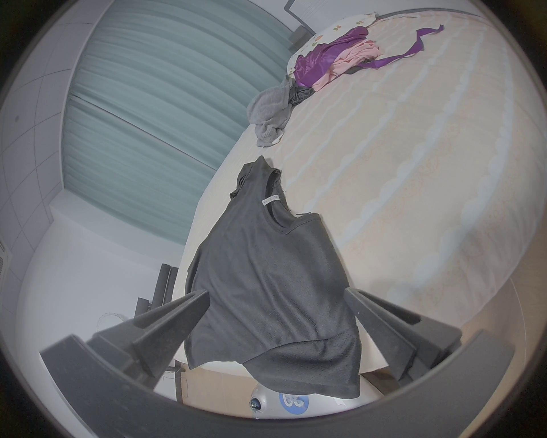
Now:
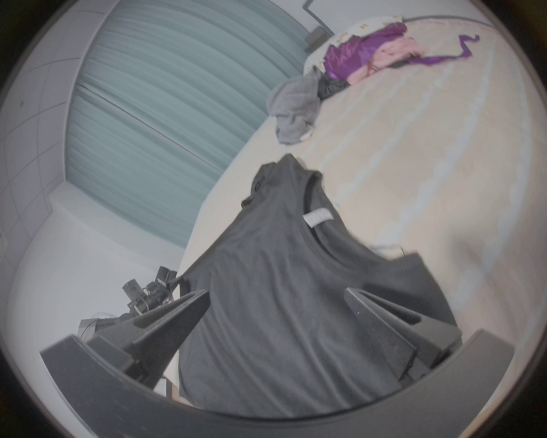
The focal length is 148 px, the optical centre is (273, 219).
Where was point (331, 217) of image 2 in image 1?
[277, 199]
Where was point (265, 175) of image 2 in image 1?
[246, 172]
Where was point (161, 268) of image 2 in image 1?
[163, 265]
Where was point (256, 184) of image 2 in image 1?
[240, 179]
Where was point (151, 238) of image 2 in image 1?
[152, 237]
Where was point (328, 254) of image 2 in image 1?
[276, 222]
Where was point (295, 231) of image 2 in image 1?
[260, 211]
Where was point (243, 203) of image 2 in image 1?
[231, 195]
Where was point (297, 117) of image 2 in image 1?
[268, 126]
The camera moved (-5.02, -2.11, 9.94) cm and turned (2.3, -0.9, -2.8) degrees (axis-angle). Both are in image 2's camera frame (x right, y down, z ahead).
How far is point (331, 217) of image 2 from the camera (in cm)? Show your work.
In image 1: (277, 199)
Lens distortion: small
Corrected for the turn = (277, 199) rotated by (-2.3, 0.9, 2.8) degrees = (280, 205)
Shift in x = 280 - 331 = -51 px
Pixels from centre = 280 - 273 = 7 px
Depth = (focal length * move right - pixels from centre * move ahead) / shift = (148 * (-5.02) - 7 * 9.94) / (-51) = (-742.96 - 69.58) / (-51) = -812.54 / (-51) = 15.9 cm
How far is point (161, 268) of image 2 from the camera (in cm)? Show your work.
In image 1: (163, 265)
Lens distortion: too large to triangulate
Depth ~ 189.3 cm
